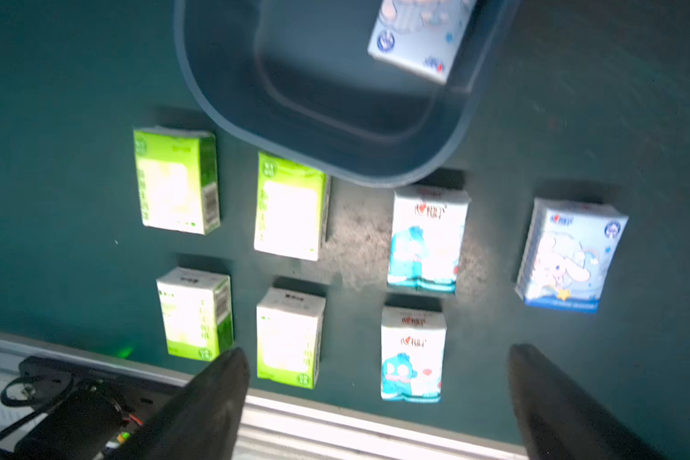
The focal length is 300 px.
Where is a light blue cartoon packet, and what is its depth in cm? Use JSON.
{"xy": [575, 232], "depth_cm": 21.0}
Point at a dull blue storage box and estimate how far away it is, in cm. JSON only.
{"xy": [279, 3], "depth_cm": 20.6}
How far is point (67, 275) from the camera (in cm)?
29.7
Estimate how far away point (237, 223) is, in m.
0.261
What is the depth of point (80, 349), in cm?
32.4
